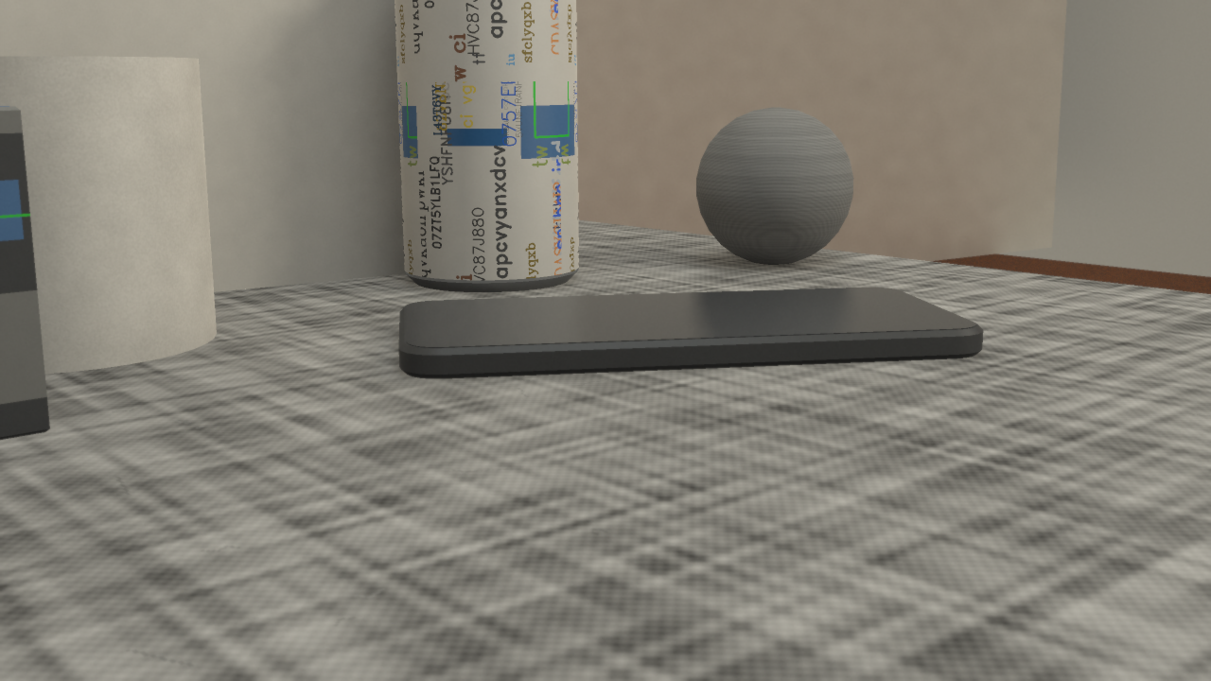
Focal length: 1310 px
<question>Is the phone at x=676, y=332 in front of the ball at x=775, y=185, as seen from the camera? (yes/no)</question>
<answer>yes</answer>
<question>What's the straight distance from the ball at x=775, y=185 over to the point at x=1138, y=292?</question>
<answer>Straight line: 14cm.</answer>
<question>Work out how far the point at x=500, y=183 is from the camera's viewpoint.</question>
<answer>Depth: 46cm.</answer>
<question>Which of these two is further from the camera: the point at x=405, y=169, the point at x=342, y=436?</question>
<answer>The point at x=405, y=169.</answer>
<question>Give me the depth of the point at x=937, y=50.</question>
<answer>501cm or so.</answer>
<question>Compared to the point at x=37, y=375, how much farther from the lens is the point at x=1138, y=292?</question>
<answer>Close to 18cm.</answer>
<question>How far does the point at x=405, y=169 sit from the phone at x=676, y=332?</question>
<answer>Somewhere around 17cm.</answer>
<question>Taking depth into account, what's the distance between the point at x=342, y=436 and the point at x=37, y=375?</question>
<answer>roughly 7cm</answer>
